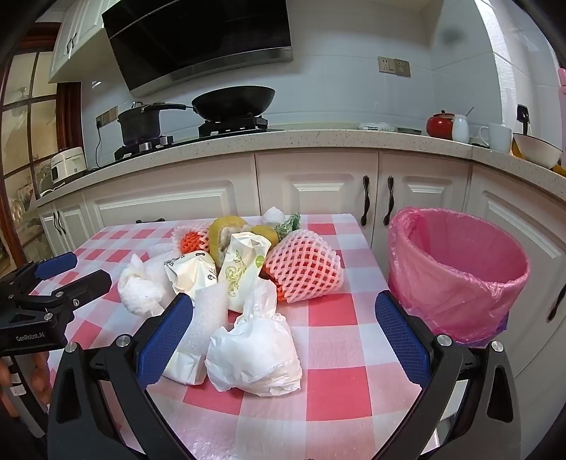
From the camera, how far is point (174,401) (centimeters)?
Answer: I'd say 14.1 cm.
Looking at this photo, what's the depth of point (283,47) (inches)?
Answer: Its depth is about 27.3 in.
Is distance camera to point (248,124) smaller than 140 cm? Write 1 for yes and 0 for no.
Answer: 1
